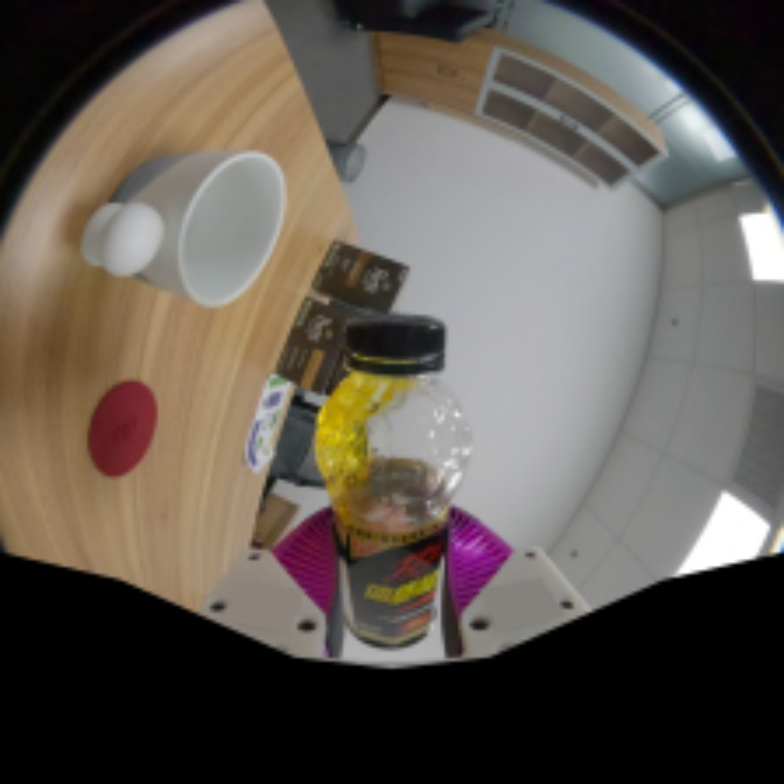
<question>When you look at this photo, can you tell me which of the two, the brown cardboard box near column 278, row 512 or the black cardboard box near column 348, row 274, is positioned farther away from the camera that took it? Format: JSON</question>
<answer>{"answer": "brown cardboard box"}</answer>
